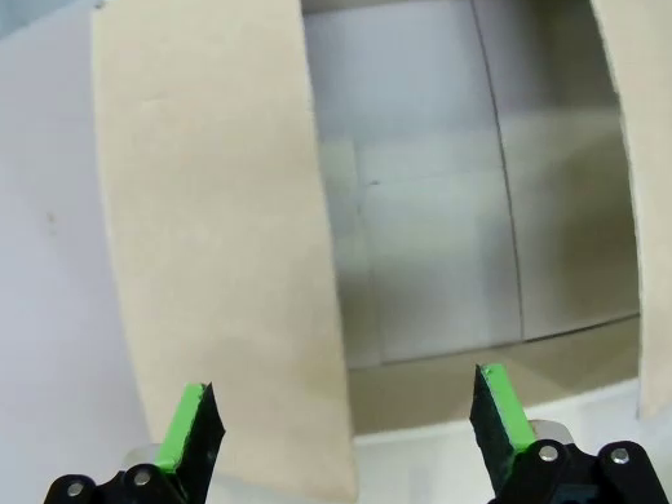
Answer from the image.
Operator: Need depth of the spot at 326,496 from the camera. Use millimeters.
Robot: 174 mm
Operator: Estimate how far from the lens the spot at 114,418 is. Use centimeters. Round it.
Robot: 34 cm
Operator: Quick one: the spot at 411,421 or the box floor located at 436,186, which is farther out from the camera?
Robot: The box floor located at 436,186
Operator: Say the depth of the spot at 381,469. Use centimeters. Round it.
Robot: 34 cm
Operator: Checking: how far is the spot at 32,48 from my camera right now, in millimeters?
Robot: 306 mm
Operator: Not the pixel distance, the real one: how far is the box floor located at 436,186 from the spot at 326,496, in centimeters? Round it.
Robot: 21 cm
